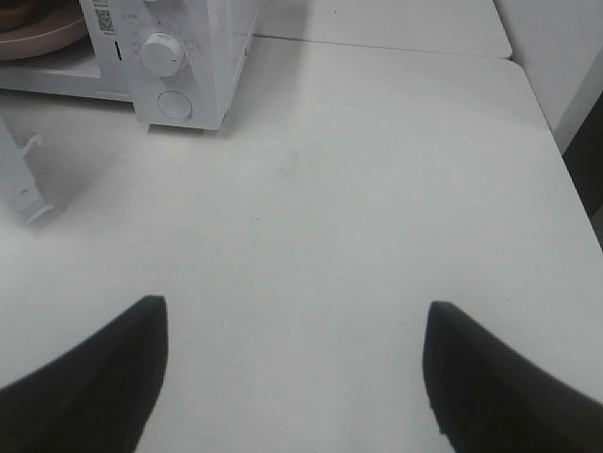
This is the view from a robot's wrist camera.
How far should the end effector advance along its axis to be level with the microwave at (198, 57)?
(A) 709 millimetres
(B) 383 millimetres
(C) 1310 millimetres
(D) 2421 millimetres
Answer: (B)
My camera shows the microwave at (198, 57); should I move up or down in this frame to point straight at it?
(A) up
(B) down
Answer: (A)
Which way is the microwave at (198, 57), left or right of the gripper jaws?
(A) right
(B) left
Answer: (B)
